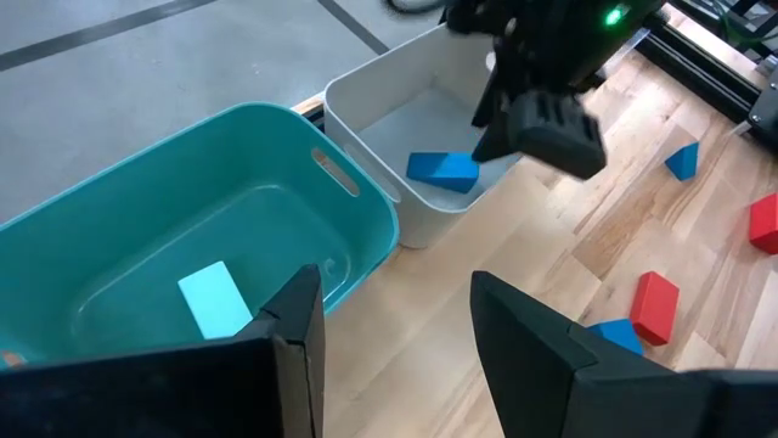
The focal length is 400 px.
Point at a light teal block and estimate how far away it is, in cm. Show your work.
Pixel: (213, 299)
Edge pixels: (192, 314), (238, 291)
Apparent span = √((238 − 192)² + (314 − 291)²) = 51 px
Physical span ≈ 3.0 cm
Depth = focal length × physical span ÷ apparent span = 400 × 3.0 ÷ 51 = 23.5 cm
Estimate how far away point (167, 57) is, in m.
1.452
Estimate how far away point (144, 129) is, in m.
1.292
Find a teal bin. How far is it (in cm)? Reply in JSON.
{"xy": [354, 231], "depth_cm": 30.2}
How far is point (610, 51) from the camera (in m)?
0.230
